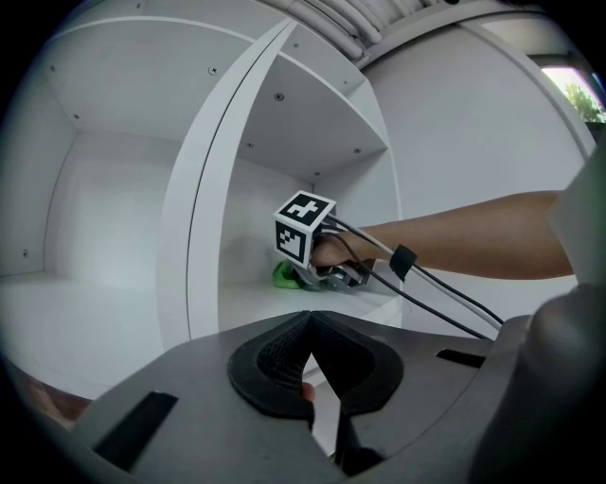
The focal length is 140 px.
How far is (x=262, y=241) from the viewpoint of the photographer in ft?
1.063

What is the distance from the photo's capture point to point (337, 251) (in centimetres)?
20.7

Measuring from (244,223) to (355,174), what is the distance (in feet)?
0.910

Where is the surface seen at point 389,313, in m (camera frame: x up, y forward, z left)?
(-0.112, 0.190, -0.131)

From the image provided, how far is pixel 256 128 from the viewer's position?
0.211 metres

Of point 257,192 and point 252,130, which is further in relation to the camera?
point 257,192

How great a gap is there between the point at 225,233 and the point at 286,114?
246mm

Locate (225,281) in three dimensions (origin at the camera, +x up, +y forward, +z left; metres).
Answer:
(-0.082, 0.267, 0.163)

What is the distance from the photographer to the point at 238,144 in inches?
2.78

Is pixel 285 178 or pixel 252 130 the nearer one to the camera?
pixel 252 130

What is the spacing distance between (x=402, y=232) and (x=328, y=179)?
280mm

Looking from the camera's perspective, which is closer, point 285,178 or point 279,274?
point 279,274

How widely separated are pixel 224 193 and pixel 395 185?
286 millimetres

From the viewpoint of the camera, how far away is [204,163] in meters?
0.060

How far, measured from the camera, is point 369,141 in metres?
0.232

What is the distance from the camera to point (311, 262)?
22.2 cm

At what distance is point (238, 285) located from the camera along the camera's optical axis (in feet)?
0.876

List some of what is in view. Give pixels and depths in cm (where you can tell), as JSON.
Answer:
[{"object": "shelf board", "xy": [257, 302]}, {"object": "cloth", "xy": [284, 275], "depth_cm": 29.7}]
